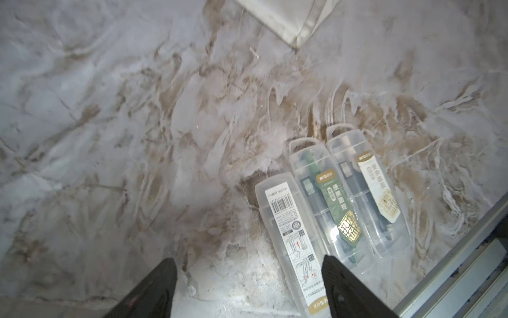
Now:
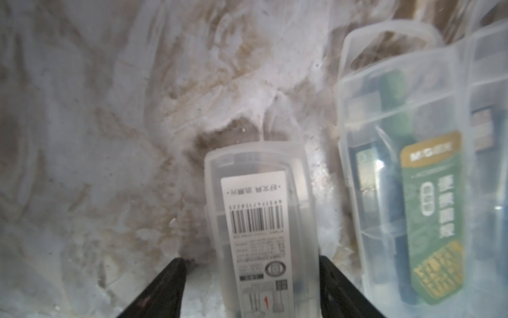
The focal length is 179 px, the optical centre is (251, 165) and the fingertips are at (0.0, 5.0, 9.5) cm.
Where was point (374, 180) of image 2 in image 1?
[311, 191]
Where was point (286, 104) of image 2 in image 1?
[275, 163]
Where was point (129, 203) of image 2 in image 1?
[207, 213]
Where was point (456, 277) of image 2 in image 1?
[357, 229]
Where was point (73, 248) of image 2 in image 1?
[172, 244]
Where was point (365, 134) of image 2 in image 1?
[304, 173]
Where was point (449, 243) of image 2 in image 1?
[347, 212]
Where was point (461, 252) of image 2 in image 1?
[354, 216]
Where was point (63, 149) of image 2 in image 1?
[180, 188]
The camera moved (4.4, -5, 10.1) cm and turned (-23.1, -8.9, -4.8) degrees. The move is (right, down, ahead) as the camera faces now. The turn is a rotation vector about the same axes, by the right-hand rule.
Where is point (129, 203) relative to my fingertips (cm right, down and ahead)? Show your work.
Same point in image 1: (207, 213)
Lens distortion: small
Without the rotation = (207, 213) rotated by (23.1, 8.9, 4.8) degrees = (236, 137)
Disparity in x = 236 - 129 = 107 px
Pixels from centre = 236 - 251 = -15 px
Depth = (focal length × move right - pixels from centre × move ahead) / disparity = (179 × 4.4 - (-15) × 10.1) / 107 = (787.6 - (-151.5)) / 107 = 939.1 / 107 = 8.8 cm
Right of the camera ≈ -6.0 cm
Down from the camera ≈ 1.7 cm
Offset = (right, down, depth) - fingertips = (-6.0, 1.7, 8.8) - (0.0, 5.0, 9.5) = (-6.0, -3.3, -0.7) cm
Between the fingers? no
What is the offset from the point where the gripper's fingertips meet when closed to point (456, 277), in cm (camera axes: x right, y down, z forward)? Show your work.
Same point in image 1: (357, 229)
Lens distortion: small
Without the rotation = (357, 229) rotated by (23.1, 8.9, 4.8) degrees = (386, 167)
Disparity in y = 167 - 277 = -110 px
Pixels from centre = 167 - 165 = 2 px
Depth = (focal length × move down - pixels from centre × move ahead) / disparity = (179 × (-5) - 2 × 10.1) / (-110) = (-895 - 20.2) / (-110) = -915.2 / (-110) = 8.3 cm
Right of the camera ≈ 9.6 cm
Down from the camera ≈ 4.9 cm
Offset = (right, down, depth) - fingertips = (9.6, 4.9, 8.3) - (0.0, 5.0, 9.5) = (9.6, -0.1, -1.2) cm
Between the fingers? no
